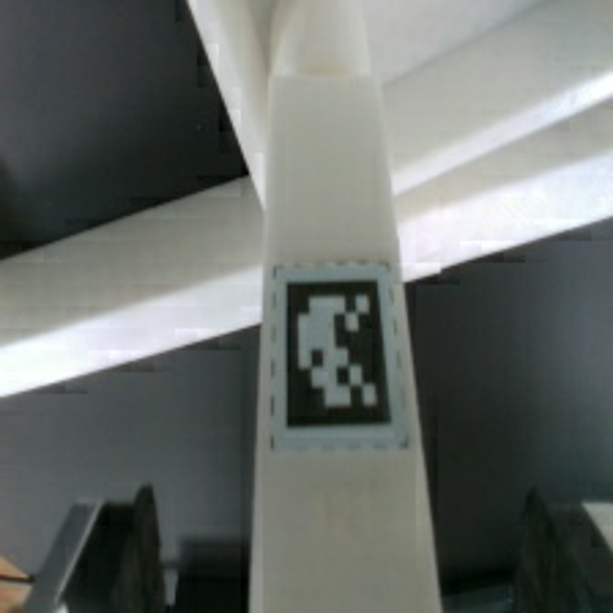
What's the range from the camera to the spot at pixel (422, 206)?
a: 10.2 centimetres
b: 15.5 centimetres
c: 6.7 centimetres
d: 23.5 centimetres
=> b
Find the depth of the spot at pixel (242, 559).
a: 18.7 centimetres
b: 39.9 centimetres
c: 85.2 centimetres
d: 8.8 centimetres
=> b
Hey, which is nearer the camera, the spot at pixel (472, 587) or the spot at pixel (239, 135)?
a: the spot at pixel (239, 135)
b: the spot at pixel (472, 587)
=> a
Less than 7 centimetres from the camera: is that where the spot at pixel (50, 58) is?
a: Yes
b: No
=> b
